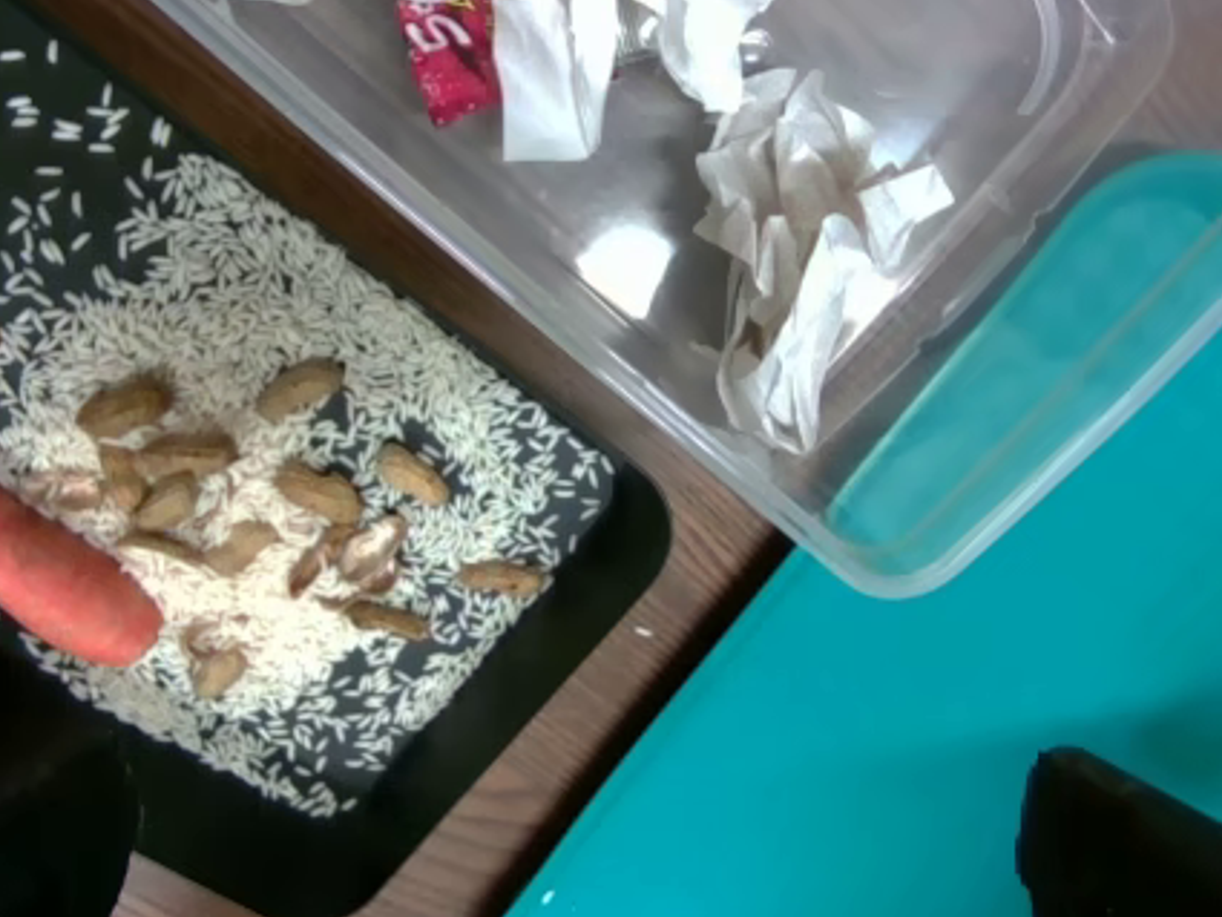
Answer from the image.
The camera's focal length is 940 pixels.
is the red wrapper seen at (447, 27) left or right of the carrot seen at (50, 579) in this picture?
Answer:
right
To reach the carrot seen at (50, 579) in this image, which way should the red wrapper seen at (447, 27) go vertically?
Answer:
down
Is the red wrapper seen at (447, 27) less than 0.31 in wide?
Answer:
No.
